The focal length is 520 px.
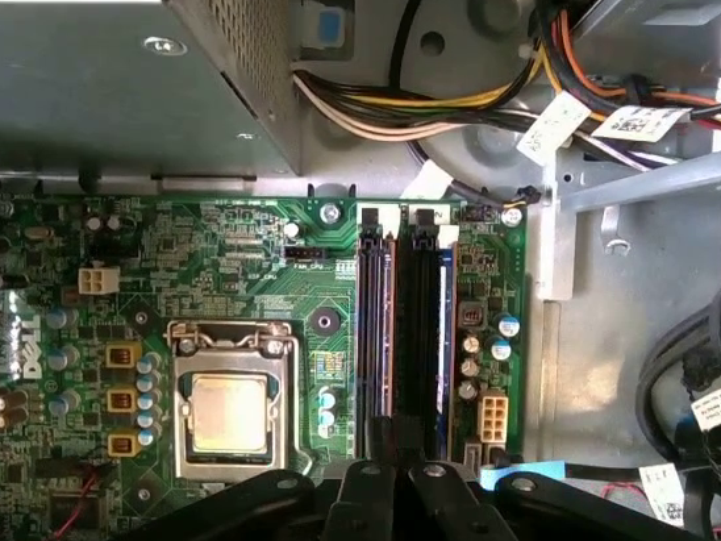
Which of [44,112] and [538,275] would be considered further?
[538,275]

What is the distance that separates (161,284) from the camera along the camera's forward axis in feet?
0.69

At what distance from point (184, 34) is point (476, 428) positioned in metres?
0.18

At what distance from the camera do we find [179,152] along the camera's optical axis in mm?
166

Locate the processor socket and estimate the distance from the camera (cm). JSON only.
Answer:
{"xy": [230, 413], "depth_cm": 20.7}

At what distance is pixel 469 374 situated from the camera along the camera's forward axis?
20.0 centimetres

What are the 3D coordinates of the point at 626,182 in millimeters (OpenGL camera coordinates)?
(80, 26, -157)

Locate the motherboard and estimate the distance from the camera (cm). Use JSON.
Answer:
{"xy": [234, 254], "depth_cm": 21.0}

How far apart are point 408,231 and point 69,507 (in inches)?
7.21

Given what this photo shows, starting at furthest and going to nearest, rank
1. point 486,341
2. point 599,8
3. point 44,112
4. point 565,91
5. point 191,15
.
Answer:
point 486,341
point 565,91
point 599,8
point 44,112
point 191,15

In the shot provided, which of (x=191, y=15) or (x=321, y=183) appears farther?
(x=321, y=183)

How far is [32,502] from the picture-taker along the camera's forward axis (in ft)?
0.70

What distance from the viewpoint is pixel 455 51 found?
0.22 metres

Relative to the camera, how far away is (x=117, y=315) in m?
0.21

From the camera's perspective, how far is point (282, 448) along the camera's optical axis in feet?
0.68

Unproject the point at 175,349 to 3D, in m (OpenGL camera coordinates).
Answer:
(-0.075, -0.032, -0.207)

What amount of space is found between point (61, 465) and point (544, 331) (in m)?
0.21

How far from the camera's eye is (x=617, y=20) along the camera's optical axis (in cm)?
15.5

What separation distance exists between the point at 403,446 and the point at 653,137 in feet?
0.31

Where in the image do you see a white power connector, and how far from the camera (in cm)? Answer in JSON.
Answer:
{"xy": [492, 413], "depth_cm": 20.2}
